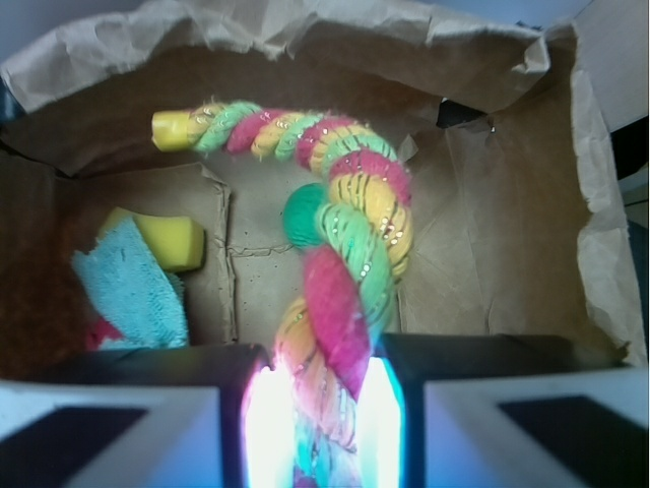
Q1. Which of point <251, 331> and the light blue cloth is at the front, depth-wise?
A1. Pretty sure it's the light blue cloth.

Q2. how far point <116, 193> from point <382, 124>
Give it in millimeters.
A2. It's about 165 millimeters.

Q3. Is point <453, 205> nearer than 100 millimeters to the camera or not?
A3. no

